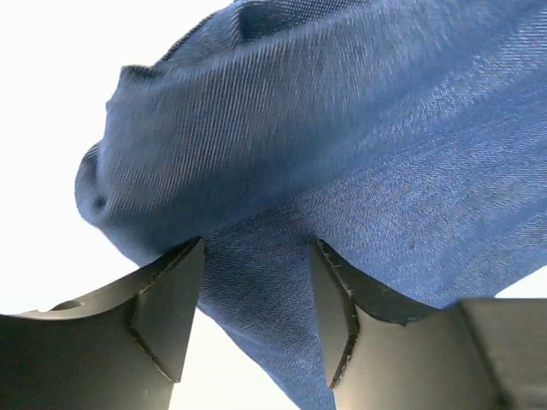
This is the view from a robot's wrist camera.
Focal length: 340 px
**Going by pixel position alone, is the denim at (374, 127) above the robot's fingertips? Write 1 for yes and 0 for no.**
1

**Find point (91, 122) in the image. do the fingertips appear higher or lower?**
lower

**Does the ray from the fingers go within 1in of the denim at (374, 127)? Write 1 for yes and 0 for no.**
0

